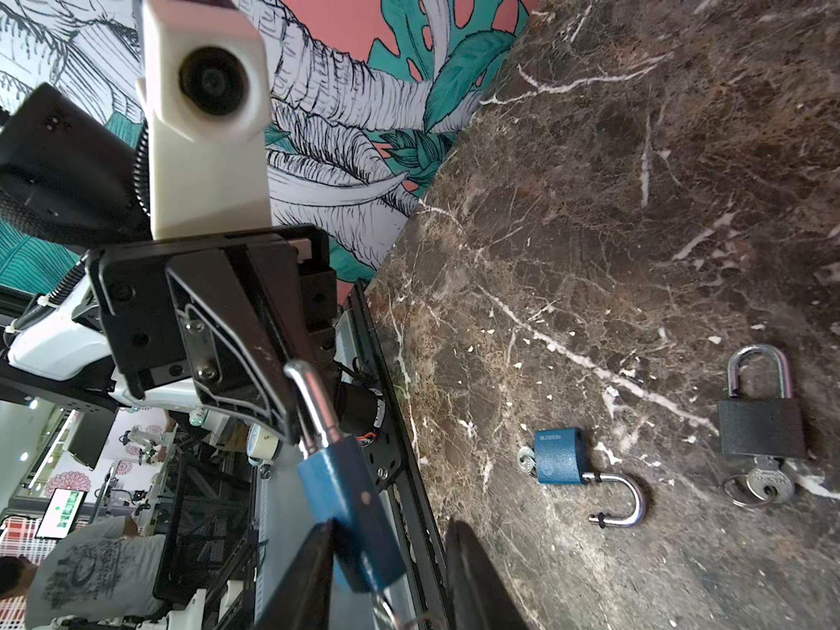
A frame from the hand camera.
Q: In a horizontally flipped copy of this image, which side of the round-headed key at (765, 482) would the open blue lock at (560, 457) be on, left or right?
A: Right.
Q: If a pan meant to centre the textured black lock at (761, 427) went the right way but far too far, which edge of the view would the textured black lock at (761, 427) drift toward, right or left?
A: Left.
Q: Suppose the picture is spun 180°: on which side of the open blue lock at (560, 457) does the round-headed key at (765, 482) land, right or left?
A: Left.
